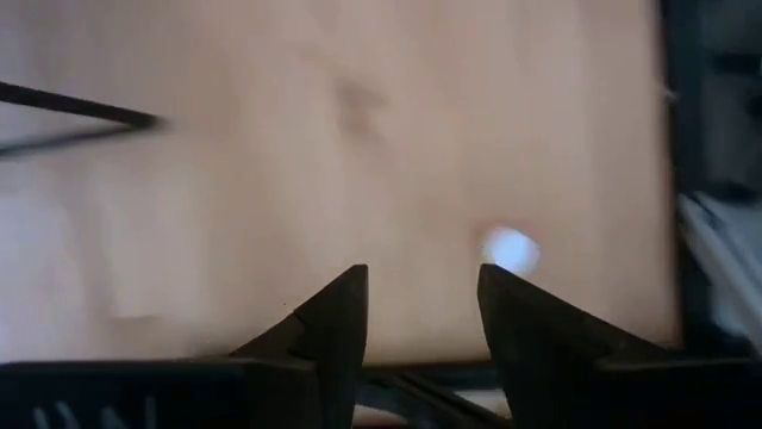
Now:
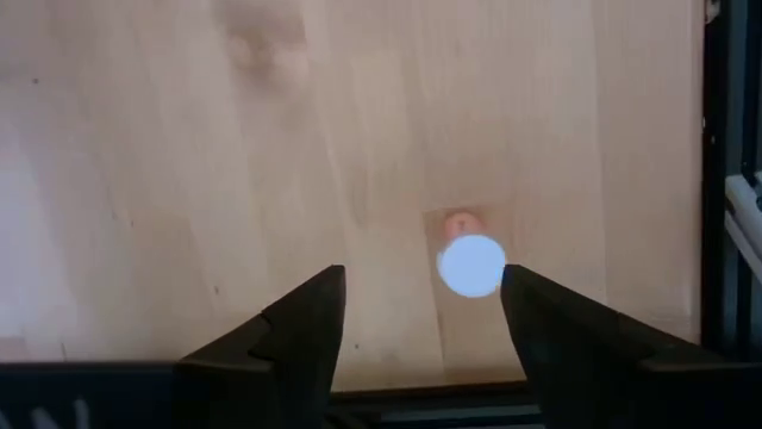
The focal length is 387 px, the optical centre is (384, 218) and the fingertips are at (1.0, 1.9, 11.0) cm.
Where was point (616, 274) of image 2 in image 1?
[608, 271]
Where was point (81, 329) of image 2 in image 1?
[206, 311]
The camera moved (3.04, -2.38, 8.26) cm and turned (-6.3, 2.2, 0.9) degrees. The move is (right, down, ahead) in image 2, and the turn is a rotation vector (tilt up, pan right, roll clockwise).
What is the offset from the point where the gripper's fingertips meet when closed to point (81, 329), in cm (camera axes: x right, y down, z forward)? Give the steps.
Same point in image 1: (206, 311)
Lens distortion: small
Corrected for the turn = (206, 311) rotated by (6.3, -2.2, -0.9) degrees = (193, 271)
Parallax in x = 193 - 81 = 112 px
Pixels from centre = 193 - 384 = -191 px
Depth = (focal length * move right - pixels from centre * move ahead) / parallax = (387 * 3.04 - (-191) * 8.26) / 112 = (1176.48 - (-1577.66)) / 112 = 2754.14 / 112 = 24.6 cm
Right of the camera: about -19.5 cm
Down from the camera: about 7.1 cm
Offset = (right, down, depth) - fingertips = (-19.5, 7.1, 24.6) - (1.0, 1.9, 11.0) = (-20.5, 5.2, 13.6) cm
Between the fingers? no
